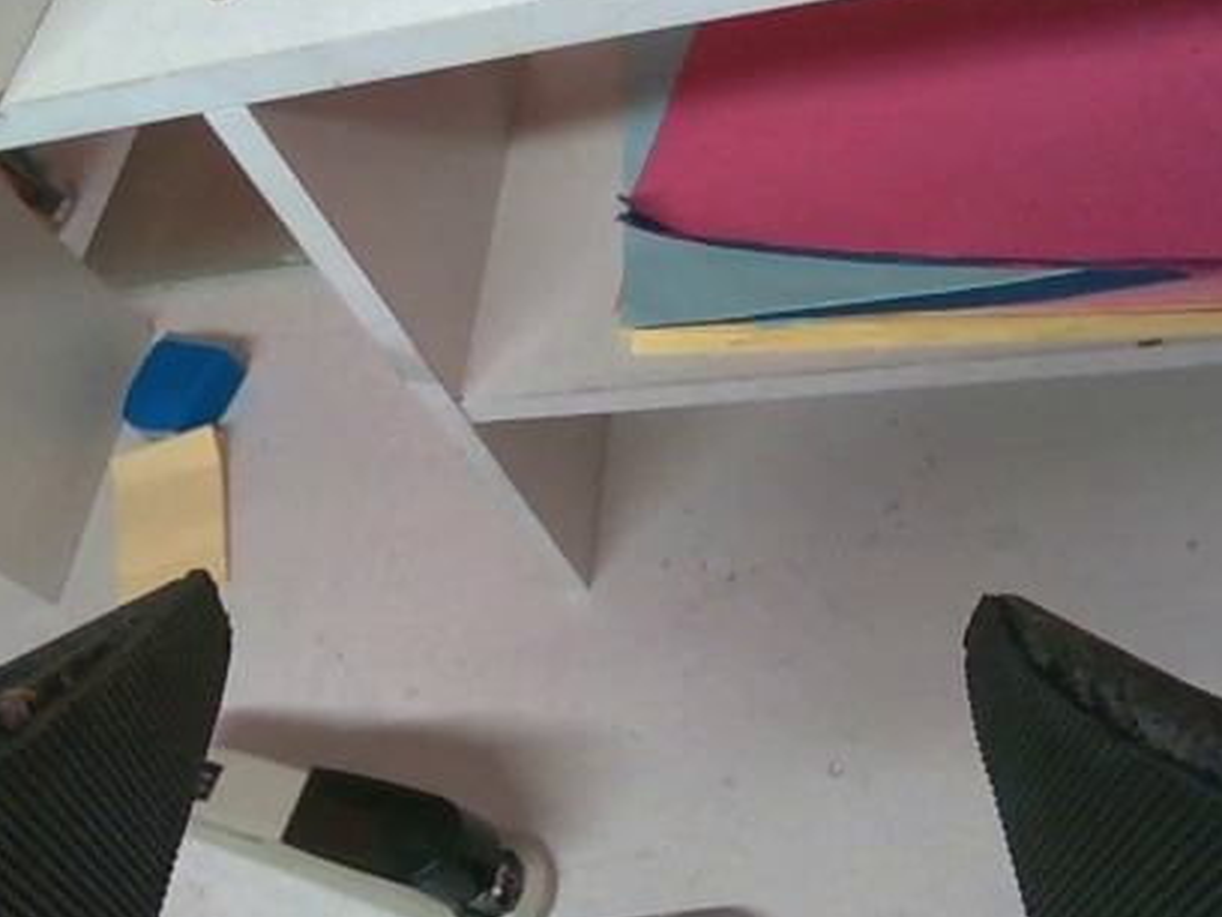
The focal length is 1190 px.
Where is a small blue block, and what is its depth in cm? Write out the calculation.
Pixel: (181, 388)
Endpoints: (163, 430), (207, 341)
Apparent span = √((207 - 163)² + (430 - 341)²) = 99 px
Physical span ≈ 4.6 cm
Distance = focal length × physical span / apparent span = 1190 × 4.6 / 99 = 55.3 cm
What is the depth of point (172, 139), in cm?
64.7
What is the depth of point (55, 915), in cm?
10.5
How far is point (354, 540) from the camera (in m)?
0.48
